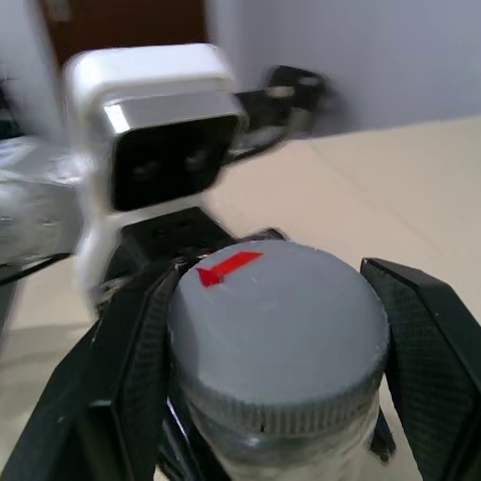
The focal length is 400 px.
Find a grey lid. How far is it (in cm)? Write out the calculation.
Location: (278, 336)
Endpoints: (171, 337), (388, 337)
Apparent size = 388 − 171 = 217 px
Physical size ≈ 4.3 cm
Depth = focal length × physical size ÷ apparent size = 400 × 4.3 ÷ 217 = 7.9 cm
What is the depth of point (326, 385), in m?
0.07
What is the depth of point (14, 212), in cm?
19.5
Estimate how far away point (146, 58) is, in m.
0.11
